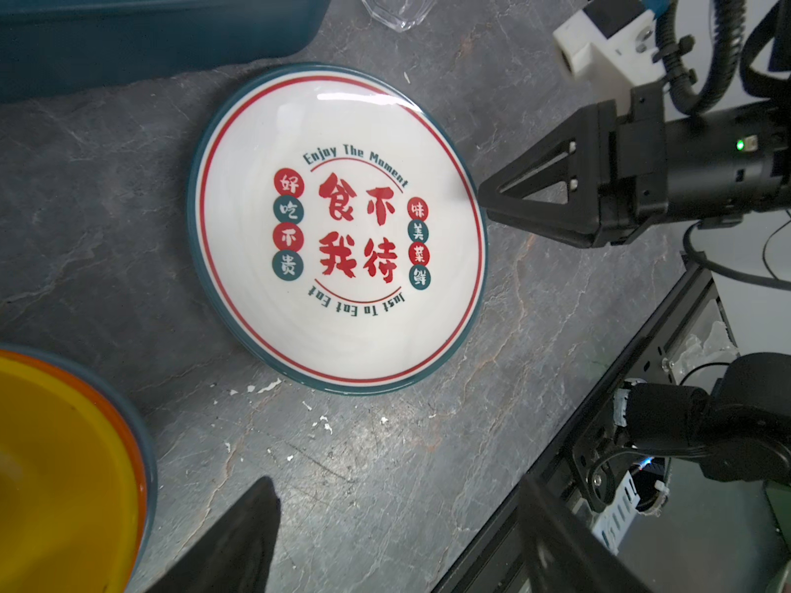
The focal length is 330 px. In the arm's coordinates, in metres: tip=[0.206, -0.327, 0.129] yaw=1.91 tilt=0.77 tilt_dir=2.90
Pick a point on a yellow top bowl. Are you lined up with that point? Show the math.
Yellow top bowl: pixel (35, 497)
Going straight down, the gripper lands at: (299, 421)
Gap right in the image ≈ -0.107 m
Gap up in the image ≈ -0.014 m
Image right, in the arm's axes = (cos(yaw), sin(yaw)) = (cos(1.91), sin(1.91)) = (-0.333, 0.943)
Image up, in the arm's axes = (-sin(yaw), cos(yaw)) = (-0.943, -0.333)
Move = gap right × image right + gap up × image up = -0.107 × (-0.333, 0.943) + (-0.014) × (-0.943, -0.333) = (0.049, -0.096) m
Target = tip + move = (0.206, -0.327) + (0.049, -0.096) = (0.255, -0.423) m
Distance to move = √(0.049² + (-0.096)²) = 0.108 m
Lined up (within 0.02 m)? 0.108 ≥ 0.02, so no
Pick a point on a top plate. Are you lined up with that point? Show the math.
Top plate: pixel (338, 221)
Going straight down, the gripper lands at: (299, 421)
Gap right in the image ≈ 0.020 m
Gap up in the image ≈ 0.121 m
Image right, in the arm's axes = (cos(yaw), sin(yaw)) = (cos(1.91), sin(1.91)) = (-0.333, 0.943)
Image up, in the arm's axes = (-sin(yaw), cos(yaw)) = (-0.943, -0.333)
Move = gap right × image right + gap up × image up = 0.020 × (-0.333, 0.943) + 0.121 × (-0.943, -0.333) = (-0.121, -0.021) m
Target = tip + move = (0.206, -0.327) + (-0.121, -0.021) = (0.085, -0.348) m
Distance to move = √((-0.121)² + (-0.021)²) = 0.123 m
Lined up (within 0.02 m)? 0.123 ≥ 0.02, so no
